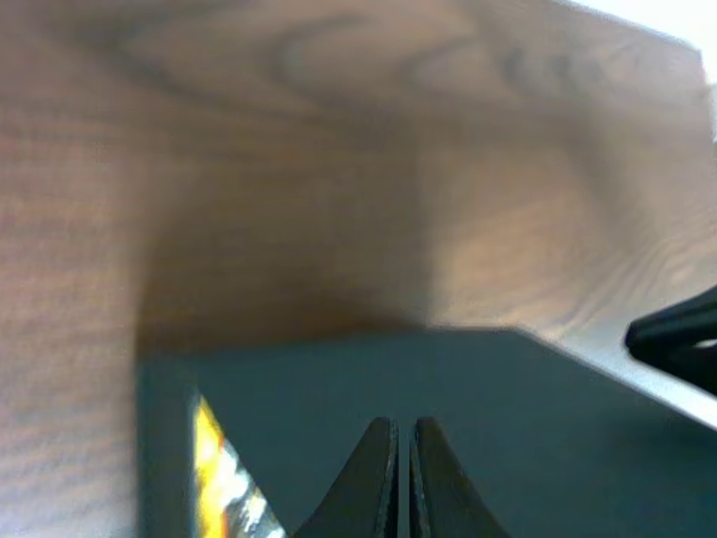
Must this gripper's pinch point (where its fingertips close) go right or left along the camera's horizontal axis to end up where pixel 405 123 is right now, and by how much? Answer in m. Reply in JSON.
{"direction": "right", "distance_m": 0.029}

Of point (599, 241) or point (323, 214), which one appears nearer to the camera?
point (323, 214)

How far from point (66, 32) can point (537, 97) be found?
38.7 centimetres

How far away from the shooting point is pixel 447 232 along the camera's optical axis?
1.256ft

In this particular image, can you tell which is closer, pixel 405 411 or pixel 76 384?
pixel 405 411

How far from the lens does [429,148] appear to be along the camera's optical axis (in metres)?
0.378

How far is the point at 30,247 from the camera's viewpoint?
0.767 feet

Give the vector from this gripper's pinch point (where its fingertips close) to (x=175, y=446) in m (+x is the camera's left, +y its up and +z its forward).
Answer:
(0.087, -0.044, 0.124)

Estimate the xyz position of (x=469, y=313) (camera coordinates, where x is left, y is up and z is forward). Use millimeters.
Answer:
(-92, -36, 392)

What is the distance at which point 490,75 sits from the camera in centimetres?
42.6

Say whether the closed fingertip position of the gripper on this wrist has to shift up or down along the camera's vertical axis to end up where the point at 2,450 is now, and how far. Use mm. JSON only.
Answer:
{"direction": "down", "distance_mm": 45}

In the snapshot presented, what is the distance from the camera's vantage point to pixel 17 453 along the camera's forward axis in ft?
0.743

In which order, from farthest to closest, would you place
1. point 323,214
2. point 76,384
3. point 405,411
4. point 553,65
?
point 553,65
point 323,214
point 76,384
point 405,411

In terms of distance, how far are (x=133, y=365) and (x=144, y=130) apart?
0.399 ft

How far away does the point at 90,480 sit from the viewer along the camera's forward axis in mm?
241

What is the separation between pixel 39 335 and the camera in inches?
9.21

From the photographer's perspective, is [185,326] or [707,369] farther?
[185,326]

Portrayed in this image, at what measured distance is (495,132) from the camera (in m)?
0.424

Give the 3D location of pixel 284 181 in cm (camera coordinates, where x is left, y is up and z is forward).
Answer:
(4.5, 5.4, 30.7)

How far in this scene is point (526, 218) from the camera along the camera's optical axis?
442 millimetres

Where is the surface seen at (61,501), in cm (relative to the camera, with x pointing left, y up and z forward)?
(13.6, -10.7, 23.4)

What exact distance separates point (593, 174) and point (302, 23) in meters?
0.358

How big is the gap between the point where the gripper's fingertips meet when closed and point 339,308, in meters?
0.229

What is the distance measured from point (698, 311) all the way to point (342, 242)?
0.683 feet

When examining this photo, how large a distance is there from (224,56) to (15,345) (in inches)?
7.33

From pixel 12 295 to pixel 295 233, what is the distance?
0.144m

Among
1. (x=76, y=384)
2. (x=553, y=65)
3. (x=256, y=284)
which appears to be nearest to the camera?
(x=76, y=384)
